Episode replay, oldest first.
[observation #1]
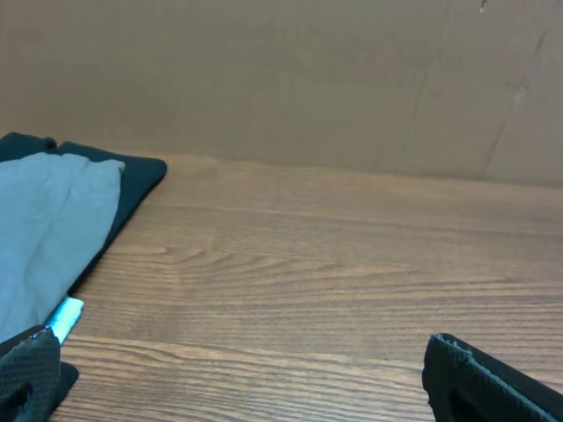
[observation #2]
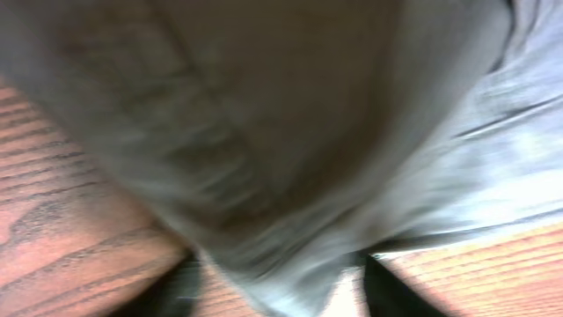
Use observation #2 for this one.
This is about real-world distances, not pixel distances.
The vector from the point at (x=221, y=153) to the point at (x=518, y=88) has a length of seven centimetres.
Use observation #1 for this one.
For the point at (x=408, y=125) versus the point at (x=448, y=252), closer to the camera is the point at (x=448, y=252).
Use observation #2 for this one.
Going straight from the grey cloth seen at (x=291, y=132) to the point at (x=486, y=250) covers nine centimetres.
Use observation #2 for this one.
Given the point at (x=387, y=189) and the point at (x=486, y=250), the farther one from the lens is the point at (x=486, y=250).
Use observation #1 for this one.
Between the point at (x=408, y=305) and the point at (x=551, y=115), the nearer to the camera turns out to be the point at (x=408, y=305).
